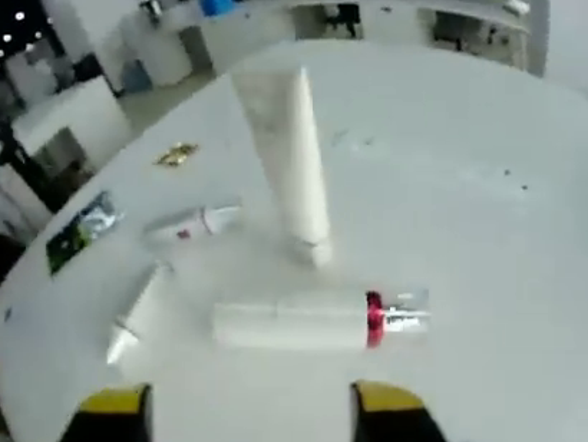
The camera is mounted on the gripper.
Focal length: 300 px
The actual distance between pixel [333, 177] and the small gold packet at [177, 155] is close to 28 cm.
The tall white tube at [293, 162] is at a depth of 20 cm.
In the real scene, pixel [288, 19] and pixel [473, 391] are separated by 283 cm, point to point.
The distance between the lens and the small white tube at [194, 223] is 31 cm.
